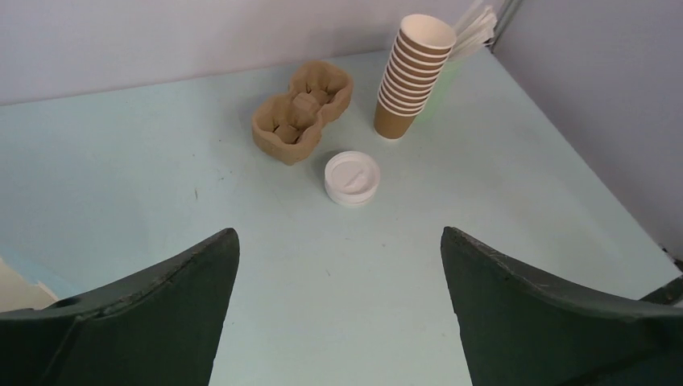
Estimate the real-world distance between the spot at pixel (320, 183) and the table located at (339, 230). From the spot at pixel (320, 183) to the table located at (339, 230) it is 0.095 metres.
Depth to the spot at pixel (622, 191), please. The spot at pixel (622, 191) lies at roughly 0.764 metres from the camera.
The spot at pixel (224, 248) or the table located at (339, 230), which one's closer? Comparing the table located at (339, 230) and the spot at pixel (224, 248), the smaller distance from the camera belongs to the spot at pixel (224, 248).
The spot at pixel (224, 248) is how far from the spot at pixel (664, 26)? The straight-line distance between the spot at pixel (664, 26) and the spot at pixel (224, 248) is 0.866 metres.
